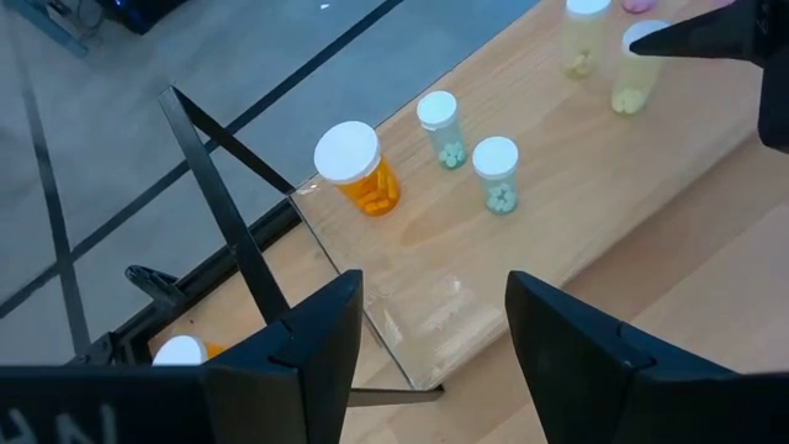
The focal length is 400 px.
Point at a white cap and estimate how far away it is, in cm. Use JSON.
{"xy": [494, 159], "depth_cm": 23.2}
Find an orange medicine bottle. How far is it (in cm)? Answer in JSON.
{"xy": [351, 165], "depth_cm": 25.7}
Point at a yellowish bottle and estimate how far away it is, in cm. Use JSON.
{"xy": [639, 69], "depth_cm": 24.8}
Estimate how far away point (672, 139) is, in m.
0.27
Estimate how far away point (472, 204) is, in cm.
29.4
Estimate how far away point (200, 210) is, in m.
1.69
